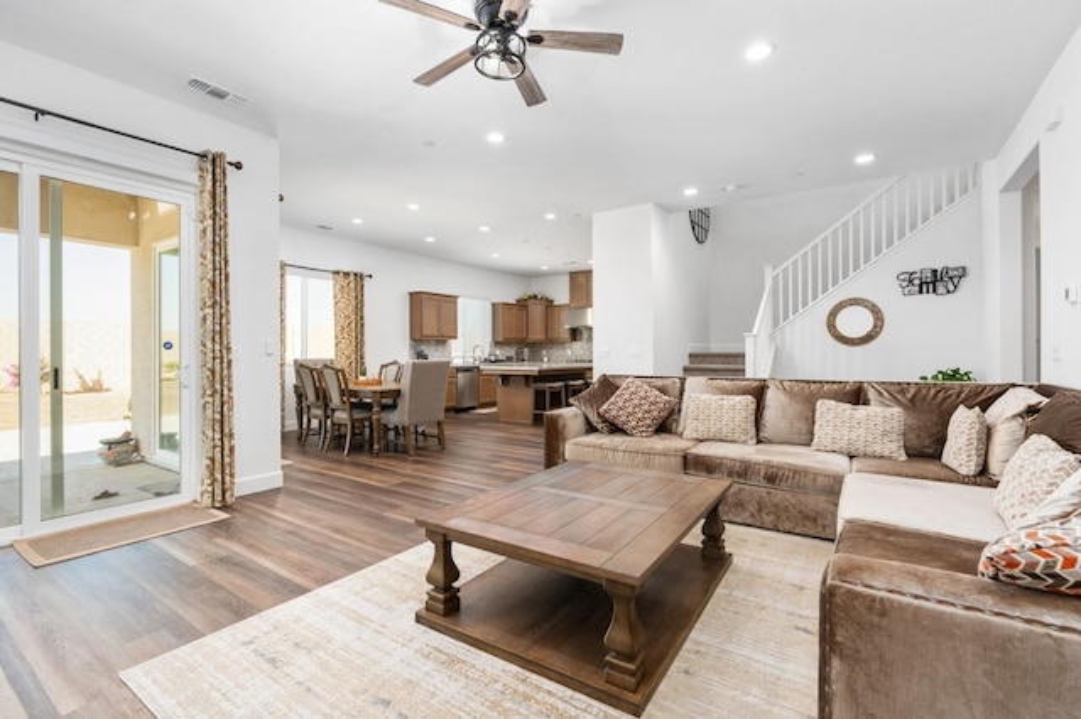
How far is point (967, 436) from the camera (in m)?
2.68
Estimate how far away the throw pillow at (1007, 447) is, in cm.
250.8
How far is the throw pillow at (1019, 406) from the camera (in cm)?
268.2
